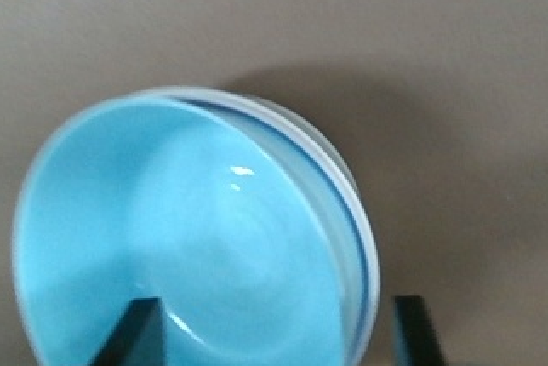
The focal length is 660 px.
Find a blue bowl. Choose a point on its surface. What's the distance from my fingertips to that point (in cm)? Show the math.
Where the fingertips would meet: at (277, 327), depth ≈ 16.4 cm
Blue bowl: at (201, 200), depth ≈ 23.0 cm
Ahead = object depth - fingertip depth = 23.0 - 16.4 = 6.6 cm
Right of the fingertips ≈ -3.1 cm
Down from the fingertips ≈ -2.1 cm
Straight-line distance = √(ahead² + right² + down²) = √(6.6² + (-3.1)² + (-2.1)²) = 7.6 cm
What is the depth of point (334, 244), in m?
0.173
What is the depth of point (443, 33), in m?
0.229
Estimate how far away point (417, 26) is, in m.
0.230
